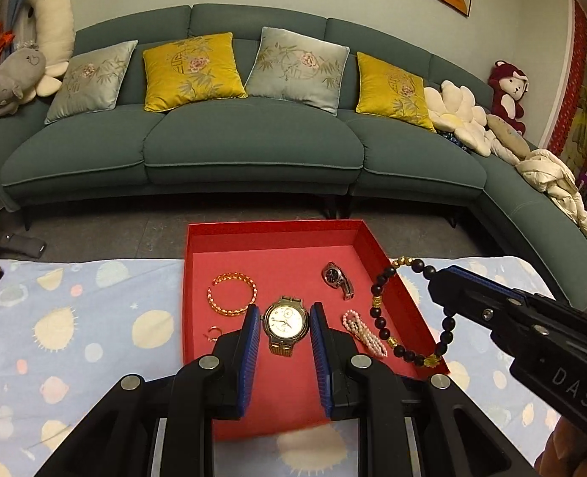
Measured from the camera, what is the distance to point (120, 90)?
86.8cm

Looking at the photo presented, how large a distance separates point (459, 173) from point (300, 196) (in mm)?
727

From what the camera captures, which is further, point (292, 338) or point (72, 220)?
point (72, 220)

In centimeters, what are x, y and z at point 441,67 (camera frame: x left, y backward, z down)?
(-97.1, -123.8, -112.5)

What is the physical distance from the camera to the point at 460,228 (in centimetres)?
126.7

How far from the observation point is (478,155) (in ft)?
3.548

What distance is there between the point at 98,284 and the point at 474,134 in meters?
1.646

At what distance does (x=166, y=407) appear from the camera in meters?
0.061

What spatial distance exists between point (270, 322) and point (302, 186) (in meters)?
0.785

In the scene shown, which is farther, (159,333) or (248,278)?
(248,278)

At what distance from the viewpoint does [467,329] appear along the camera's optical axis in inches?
11.89

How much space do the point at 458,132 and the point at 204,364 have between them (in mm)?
1447

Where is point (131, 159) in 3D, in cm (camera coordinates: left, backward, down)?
(48.8, -65.9, -24.5)

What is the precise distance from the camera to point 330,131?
2.750ft

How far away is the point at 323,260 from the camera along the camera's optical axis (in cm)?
36.2

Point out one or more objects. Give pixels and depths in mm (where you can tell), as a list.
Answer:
- gold bangle (231, 296)
- small gold hoop (214, 333)
- red tray (271, 239): 350 mm
- teal sofa (252, 146): 735 mm
- silver watch (338, 279): 325 mm
- pink pearl bracelet (364, 332)

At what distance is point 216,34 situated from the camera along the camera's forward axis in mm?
914

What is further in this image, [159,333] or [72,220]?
[72,220]
